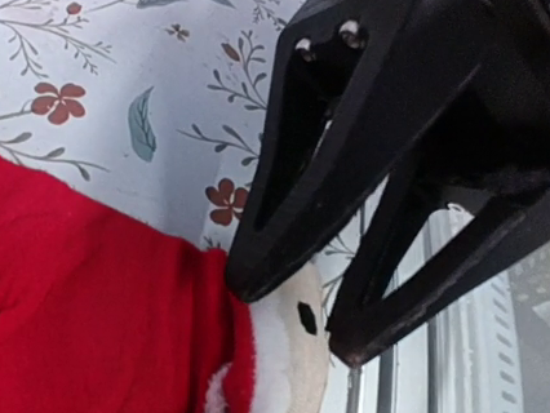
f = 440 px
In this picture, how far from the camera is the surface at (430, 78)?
7.7 centimetres
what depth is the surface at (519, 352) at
21.4 centimetres
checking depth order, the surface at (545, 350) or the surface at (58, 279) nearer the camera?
the surface at (58, 279)
